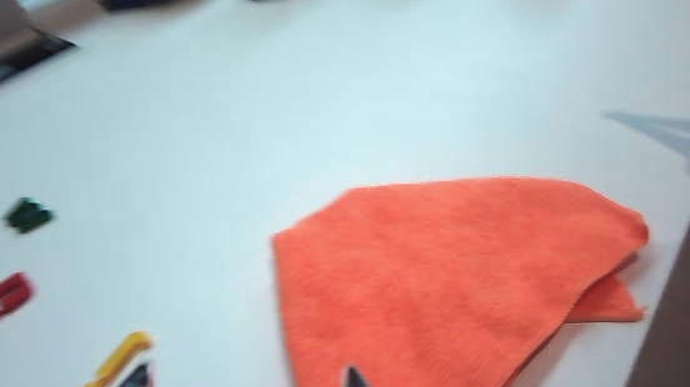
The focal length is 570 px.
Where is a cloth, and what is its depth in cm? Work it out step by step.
Position in the image: (433, 286)
Endpoints: (284, 332), (637, 307)
Size in pixels = sqrt((637 - 284)^2 + (332 - 307)^2) = 354 px
Physical size: about 18.8 cm
Distance = focal length * physical size / size in pixels = 570 * 18.8 / 354 = 30.3 cm
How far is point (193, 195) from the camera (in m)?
0.406
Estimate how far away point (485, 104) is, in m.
0.459
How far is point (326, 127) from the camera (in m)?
0.452
